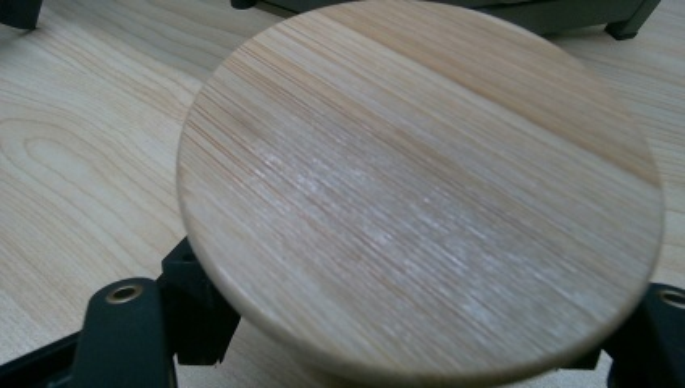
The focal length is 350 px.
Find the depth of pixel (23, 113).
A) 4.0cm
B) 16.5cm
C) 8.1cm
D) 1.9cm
B

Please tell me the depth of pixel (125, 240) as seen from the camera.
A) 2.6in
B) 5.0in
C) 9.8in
B

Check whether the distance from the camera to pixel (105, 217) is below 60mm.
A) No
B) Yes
A

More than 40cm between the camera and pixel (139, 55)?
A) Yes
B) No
B

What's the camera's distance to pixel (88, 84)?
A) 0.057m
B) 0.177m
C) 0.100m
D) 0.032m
B

